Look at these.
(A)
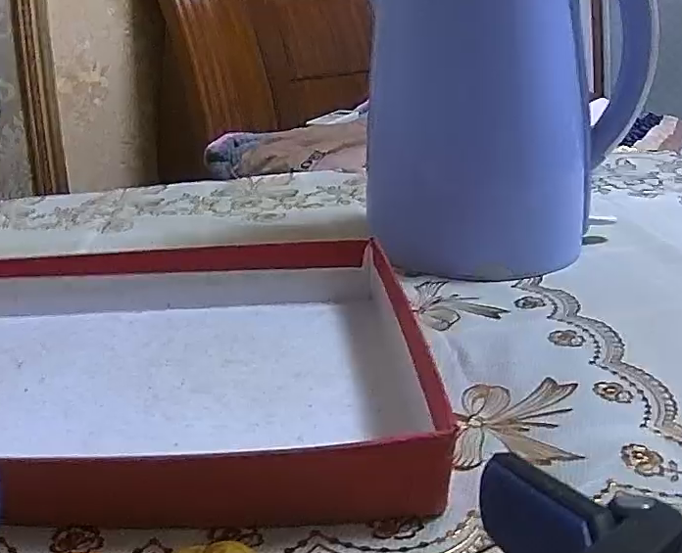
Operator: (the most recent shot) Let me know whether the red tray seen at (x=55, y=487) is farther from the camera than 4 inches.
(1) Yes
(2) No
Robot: 1
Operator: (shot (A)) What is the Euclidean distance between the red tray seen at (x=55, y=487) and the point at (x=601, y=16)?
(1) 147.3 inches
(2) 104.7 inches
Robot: 1
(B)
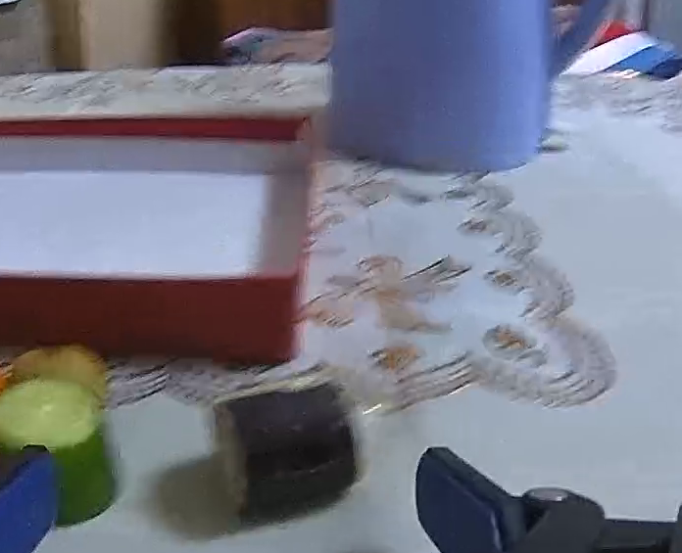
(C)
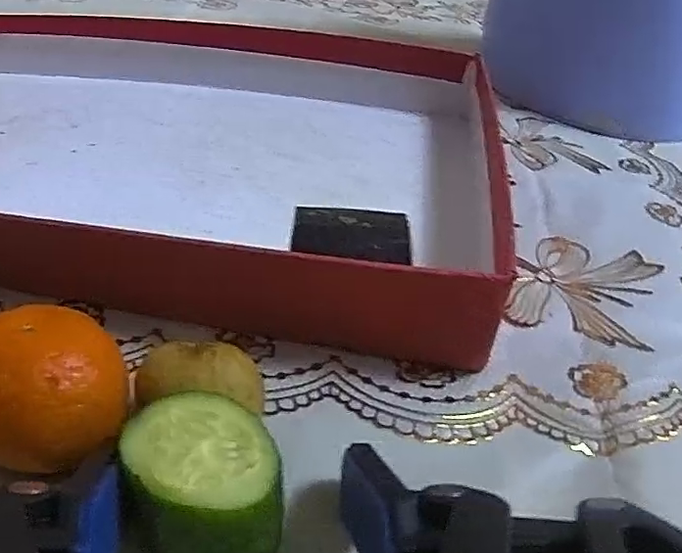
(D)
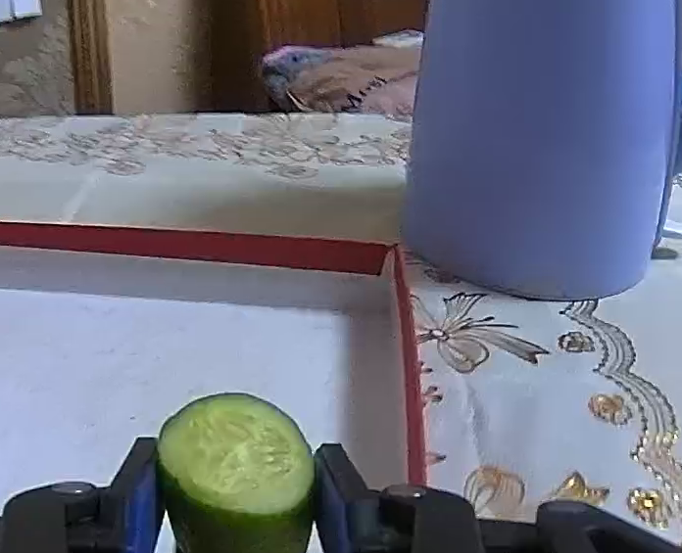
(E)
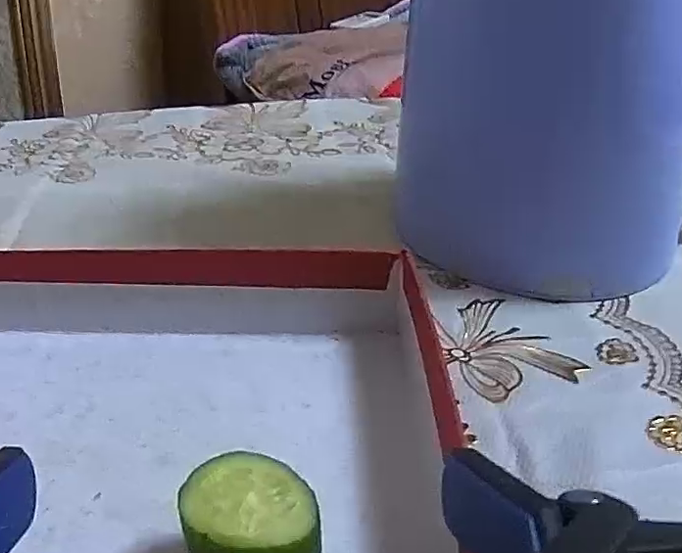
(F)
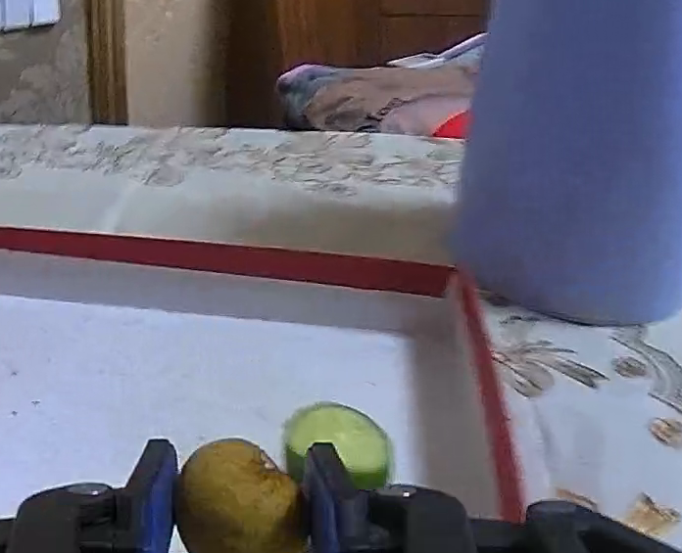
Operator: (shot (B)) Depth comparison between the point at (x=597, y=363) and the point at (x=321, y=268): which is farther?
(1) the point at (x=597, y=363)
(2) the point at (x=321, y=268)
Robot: 2
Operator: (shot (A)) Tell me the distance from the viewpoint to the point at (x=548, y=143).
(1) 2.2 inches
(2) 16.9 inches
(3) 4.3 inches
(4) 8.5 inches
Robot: 2
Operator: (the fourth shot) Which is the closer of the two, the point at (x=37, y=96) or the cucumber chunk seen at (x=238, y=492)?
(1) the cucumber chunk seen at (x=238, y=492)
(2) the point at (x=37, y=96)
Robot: 1
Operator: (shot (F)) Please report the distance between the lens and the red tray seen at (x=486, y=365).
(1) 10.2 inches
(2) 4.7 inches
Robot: 1
